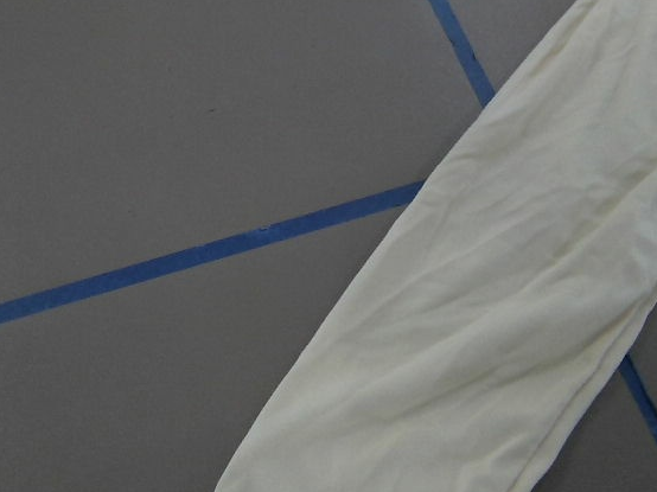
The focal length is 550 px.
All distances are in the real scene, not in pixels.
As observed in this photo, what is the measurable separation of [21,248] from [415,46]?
231 millimetres

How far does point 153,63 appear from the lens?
306 millimetres

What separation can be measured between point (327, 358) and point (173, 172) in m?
0.124

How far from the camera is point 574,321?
24.1 centimetres

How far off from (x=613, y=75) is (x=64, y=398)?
0.316 m

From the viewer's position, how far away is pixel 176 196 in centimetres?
27.6

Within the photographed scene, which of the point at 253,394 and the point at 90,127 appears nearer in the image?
the point at 253,394

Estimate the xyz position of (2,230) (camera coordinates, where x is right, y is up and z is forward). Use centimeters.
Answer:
(-16.1, 0.8, 26.9)

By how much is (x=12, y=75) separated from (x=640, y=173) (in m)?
0.337

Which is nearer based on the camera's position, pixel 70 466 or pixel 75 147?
pixel 70 466

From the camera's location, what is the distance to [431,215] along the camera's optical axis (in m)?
0.265

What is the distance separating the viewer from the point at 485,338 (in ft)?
0.791

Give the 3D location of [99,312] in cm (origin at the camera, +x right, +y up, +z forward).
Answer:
(-10.6, -3.1, 25.3)

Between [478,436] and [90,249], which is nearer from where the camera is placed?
[478,436]

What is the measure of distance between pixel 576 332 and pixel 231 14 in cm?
24.9

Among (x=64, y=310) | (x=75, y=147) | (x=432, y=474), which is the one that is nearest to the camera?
(x=432, y=474)

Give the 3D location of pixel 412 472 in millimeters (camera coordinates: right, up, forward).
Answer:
(34, -92, 223)

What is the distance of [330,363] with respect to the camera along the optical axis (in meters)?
0.241

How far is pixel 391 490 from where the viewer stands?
220 millimetres

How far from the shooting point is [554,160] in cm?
27.7

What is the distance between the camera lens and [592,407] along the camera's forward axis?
235 mm

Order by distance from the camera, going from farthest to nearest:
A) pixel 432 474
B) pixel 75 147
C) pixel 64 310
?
pixel 75 147, pixel 64 310, pixel 432 474

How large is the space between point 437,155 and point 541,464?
0.150 meters
